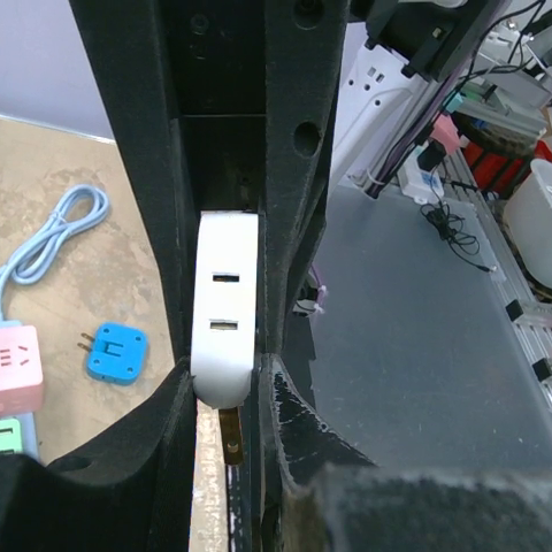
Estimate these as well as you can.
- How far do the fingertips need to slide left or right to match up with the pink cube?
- left by 8.2 inches
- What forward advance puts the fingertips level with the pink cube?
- approximately 5.7 inches
